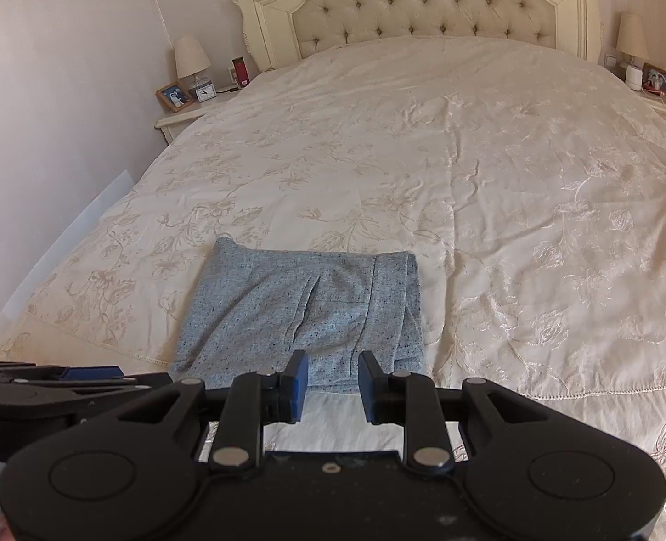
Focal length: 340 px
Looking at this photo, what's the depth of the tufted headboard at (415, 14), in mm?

About 1288 mm.

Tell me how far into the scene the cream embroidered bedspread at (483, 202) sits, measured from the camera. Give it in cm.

About 52.1 cm.

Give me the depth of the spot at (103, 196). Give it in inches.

About 56.1 in.

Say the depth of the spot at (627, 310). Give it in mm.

About 332 mm.

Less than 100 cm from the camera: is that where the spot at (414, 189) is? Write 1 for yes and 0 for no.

1

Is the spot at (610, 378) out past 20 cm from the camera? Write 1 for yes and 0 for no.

1

